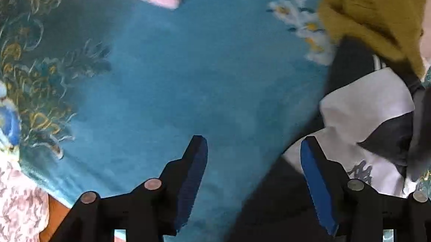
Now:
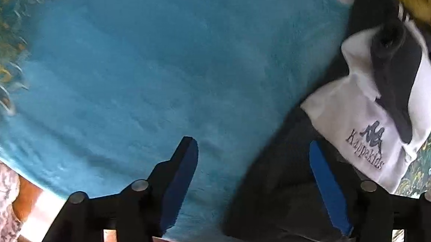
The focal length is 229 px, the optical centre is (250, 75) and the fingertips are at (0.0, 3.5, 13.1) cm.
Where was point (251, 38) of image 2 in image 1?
[241, 103]
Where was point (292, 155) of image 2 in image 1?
[281, 193]
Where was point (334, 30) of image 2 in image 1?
[313, 89]
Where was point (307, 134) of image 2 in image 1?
[293, 177]
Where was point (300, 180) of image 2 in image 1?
[290, 213]
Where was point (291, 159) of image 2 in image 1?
[280, 196]
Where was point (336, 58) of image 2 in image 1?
[316, 113]
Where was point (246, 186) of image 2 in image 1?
[243, 218]
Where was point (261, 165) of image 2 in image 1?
[254, 200]
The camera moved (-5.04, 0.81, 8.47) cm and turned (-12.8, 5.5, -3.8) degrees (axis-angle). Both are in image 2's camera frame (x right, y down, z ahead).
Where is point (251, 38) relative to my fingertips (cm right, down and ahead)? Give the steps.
In image 1: (241, 103)
Lens distortion: small
With the camera's turn undone = (241, 103) rotated by (12.8, -5.5, 3.8) degrees = (219, 50)
Disparity in x = 219 − 251 = -32 px
Pixels from centre = 219 − 250 = -31 px
Depth = (focal length × move right − pixels from centre × move ahead) / disparity = (229 × (-5.04) − (-31) × 8.47) / (-32) = (-1154.16 − (-262.57)) / (-32) = -891.59 / (-32) = 27.9 cm
Right of the camera = (x − centre x) × depth / focal length = (251 − 250) × 27.9 / 229 = 0.1 cm
Down from the camera = (y − centre y) × depth / focal length = (38 − 75) × 27.9 / 229 = -4.5 cm
From the fingertips = (right, down, depth) − fingertips = (0.1, -4.5, 27.9) − (0.0, 3.5, 13.1) = (0.1, -8.0, 14.8) cm
Is that point where the fingertips would close? no
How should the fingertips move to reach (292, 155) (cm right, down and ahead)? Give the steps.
In image 1: (281, 193)
Lens distortion: large, but it mostly cancels out here
With the camera's turn undone = (281, 193) rotated by (12.8, -5.5, 3.8) degrees = (252, 134)
Disparity in x = 252 − 292 = -40 px
Pixels from centre = 252 − 250 = 2 px
Depth = (focal length × move right − pixels from centre × move ahead) / disparity = (229 × (-5.04) − 2 × 8.47) / (-40) = (-1154.16 − 16.94) / (-40) = -1171.1 / (-40) = 29.3 cm
Right of the camera ≈ 5.8 cm
Down from the camera ≈ 10.8 cm
From the fingertips = (right, down, depth) − fingertips = (5.8, 10.8, 29.3) − (0.0, 3.5, 13.1) = (5.8, 7.3, 16.2) cm
Is that point where the fingertips would close? no
